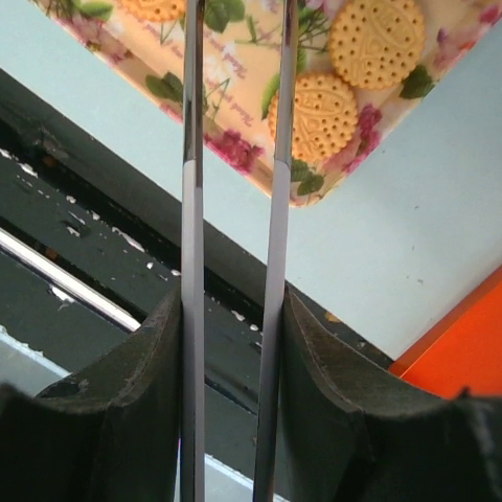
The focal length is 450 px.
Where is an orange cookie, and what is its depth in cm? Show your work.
Pixel: (377, 30)
Opposite edges: (328, 44), (423, 44)
Apparent size = 423 - 328 = 95 px
Real size: about 4.7 cm
Distance = focal length * real size / apparent size = 450 * 4.7 / 95 = 22.3 cm
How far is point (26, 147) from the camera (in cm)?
27.8
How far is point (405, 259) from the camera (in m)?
0.290
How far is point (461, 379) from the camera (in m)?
0.324
